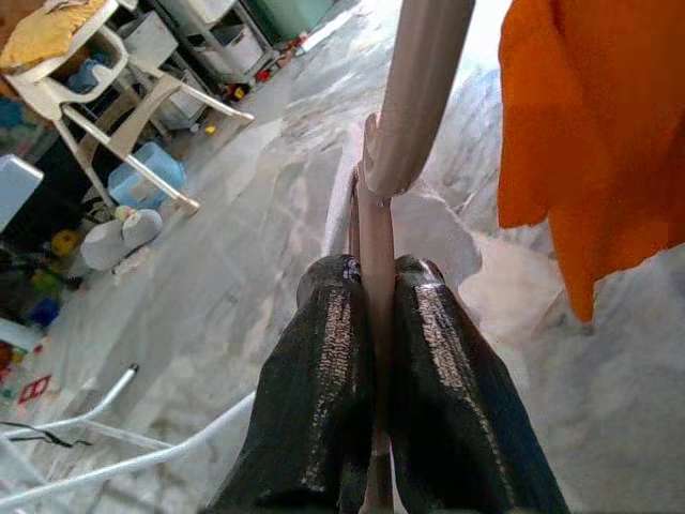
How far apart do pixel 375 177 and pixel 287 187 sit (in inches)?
55.76

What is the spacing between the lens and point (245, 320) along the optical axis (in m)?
1.187

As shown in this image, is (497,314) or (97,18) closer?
(497,314)

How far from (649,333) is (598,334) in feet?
0.252

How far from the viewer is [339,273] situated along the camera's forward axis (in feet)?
0.269

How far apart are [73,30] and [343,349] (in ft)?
5.583

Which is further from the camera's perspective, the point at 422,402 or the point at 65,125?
the point at 65,125

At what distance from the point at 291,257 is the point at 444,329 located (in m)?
1.189

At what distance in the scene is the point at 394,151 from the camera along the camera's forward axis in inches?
2.60

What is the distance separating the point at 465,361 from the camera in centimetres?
6.3

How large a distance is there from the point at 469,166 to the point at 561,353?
0.545m

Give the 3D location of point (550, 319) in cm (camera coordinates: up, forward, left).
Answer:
(-13.2, 83.7, -40.3)

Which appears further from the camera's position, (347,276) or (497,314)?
(497,314)

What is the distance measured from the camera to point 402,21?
0.058 m

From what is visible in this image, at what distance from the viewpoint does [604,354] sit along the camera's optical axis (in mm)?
767

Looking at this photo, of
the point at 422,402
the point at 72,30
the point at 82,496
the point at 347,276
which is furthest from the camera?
the point at 72,30

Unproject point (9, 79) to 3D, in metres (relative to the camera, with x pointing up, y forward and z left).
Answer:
(0.585, 1.470, 1.136)

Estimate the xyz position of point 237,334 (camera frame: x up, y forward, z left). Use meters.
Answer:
(-0.224, 1.173, 0.287)

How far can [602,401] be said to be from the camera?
72.8 cm

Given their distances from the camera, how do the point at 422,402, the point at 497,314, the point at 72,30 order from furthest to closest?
the point at 72,30 → the point at 497,314 → the point at 422,402

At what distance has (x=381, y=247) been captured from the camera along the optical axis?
0.083 m

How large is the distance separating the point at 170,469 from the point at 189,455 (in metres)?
0.060

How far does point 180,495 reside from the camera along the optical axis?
0.977 metres
